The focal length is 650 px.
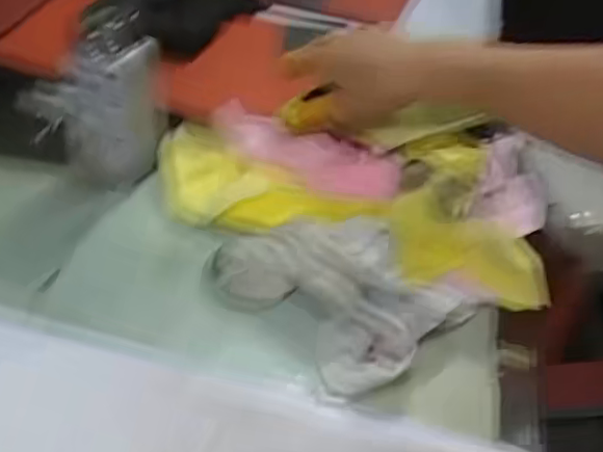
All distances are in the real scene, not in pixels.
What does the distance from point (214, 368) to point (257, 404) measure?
0.115ft

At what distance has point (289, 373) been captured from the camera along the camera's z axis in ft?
1.275

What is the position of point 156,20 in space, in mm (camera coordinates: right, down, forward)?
(-166, -235, 742)

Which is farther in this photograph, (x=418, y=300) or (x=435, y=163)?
(x=435, y=163)

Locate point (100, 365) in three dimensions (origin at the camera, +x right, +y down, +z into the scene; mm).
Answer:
(-118, 82, 380)

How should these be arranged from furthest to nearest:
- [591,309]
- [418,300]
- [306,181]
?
[591,309]
[306,181]
[418,300]

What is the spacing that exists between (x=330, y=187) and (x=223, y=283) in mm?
129

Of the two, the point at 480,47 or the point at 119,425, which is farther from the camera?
the point at 480,47

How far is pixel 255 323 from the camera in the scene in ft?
1.379

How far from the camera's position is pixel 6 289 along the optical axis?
462 mm

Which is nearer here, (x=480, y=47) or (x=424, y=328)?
(x=424, y=328)

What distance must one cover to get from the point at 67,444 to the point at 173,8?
0.521 meters

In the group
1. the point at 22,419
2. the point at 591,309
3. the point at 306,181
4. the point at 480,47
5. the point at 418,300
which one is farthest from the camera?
the point at 591,309

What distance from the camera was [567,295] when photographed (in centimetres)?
101.4

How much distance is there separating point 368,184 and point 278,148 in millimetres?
78

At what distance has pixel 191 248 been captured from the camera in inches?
18.72

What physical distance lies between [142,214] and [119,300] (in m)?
0.070

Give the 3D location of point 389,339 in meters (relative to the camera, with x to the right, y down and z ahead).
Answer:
(0.052, 0.067, 0.384)

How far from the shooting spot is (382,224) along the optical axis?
0.459 meters

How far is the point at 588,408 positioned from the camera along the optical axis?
1.171 m

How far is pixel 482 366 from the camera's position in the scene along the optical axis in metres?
0.411

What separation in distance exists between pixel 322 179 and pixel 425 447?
0.229 metres

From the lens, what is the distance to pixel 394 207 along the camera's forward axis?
18.80 inches
